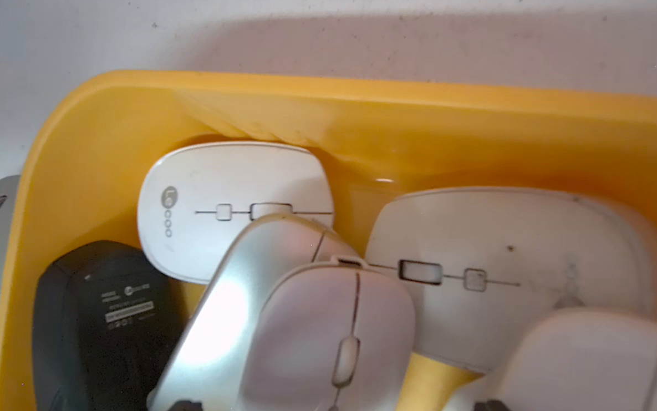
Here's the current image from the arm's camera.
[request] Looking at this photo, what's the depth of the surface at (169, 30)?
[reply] approx. 22.7 centimeters
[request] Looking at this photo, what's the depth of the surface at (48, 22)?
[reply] approx. 26.7 centimeters
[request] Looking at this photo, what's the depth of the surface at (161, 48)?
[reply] approx. 22.8 centimeters
